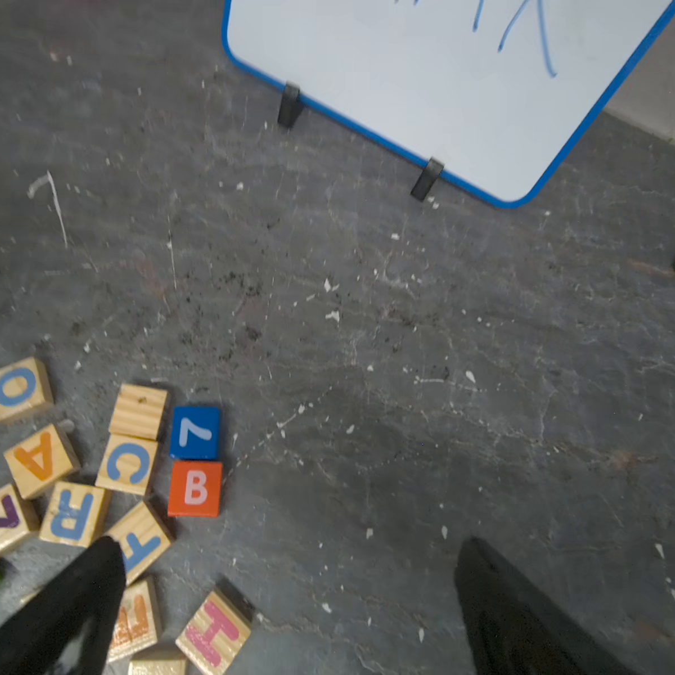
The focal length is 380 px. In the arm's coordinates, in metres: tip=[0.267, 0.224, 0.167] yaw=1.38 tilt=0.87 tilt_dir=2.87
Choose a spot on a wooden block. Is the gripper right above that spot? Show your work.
Wooden block: pixel (18, 385)
Where the gripper would land: (273, 526)
Offset right in the image ≈ -0.164 m
Offset up in the image ≈ 0.075 m
Image right, in the arm's axes = (cos(yaw), sin(yaw)) = (cos(1.38), sin(1.38)) = (0.190, 0.982)
Image up, in the arm's axes = (-sin(yaw), cos(yaw)) = (-0.982, 0.190)
Move = offset right · image right + offset up · image up = -0.164 · (0.190, 0.982) + 0.075 · (-0.982, 0.190) = (-0.105, -0.147) m
New position = tip + move = (0.267, 0.224) + (-0.105, -0.147) = (0.162, 0.077) m
Length of the move = √((-0.105)² + (-0.147)²) = 0.181 m
Lined up (within 0.02 m)? 0.181 ≥ 0.02, so no
